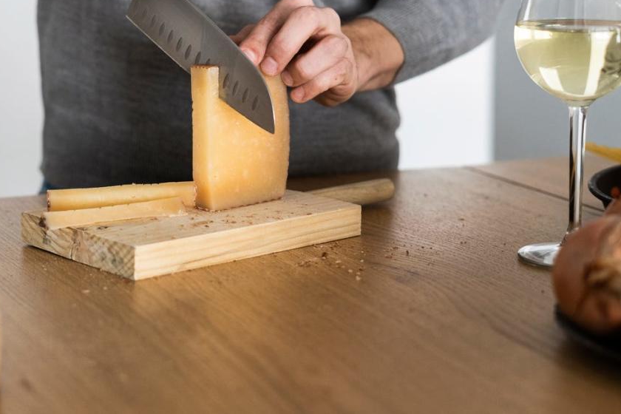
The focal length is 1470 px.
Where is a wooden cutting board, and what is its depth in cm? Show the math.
Location: (211, 231)
Endpoints: (26, 242), (392, 193)
Apparent size = sqrt((392 - 26)^2 + (242 - 193)^2) = 369 px
Physical size: about 25.8 cm
Depth = focal length * physical size / apparent size = 1470 * 25.8 / 369 = 102.8 cm
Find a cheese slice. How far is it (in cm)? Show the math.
Location: (117, 194)
Endpoints: (46, 200), (194, 191)
Apparent size = sqrt((194 - 46)^2 + (200 - 191)^2) = 148 px
Physical size: about 10.9 cm
Depth = focal length * physical size / apparent size = 1470 * 10.9 / 148 = 108.3 cm
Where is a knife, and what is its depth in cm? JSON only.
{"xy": [193, 38], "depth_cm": 113.0}
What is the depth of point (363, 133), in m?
1.46
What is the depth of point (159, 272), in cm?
98.3
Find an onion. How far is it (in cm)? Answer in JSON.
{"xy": [606, 272], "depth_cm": 79.8}
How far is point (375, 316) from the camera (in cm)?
90.8
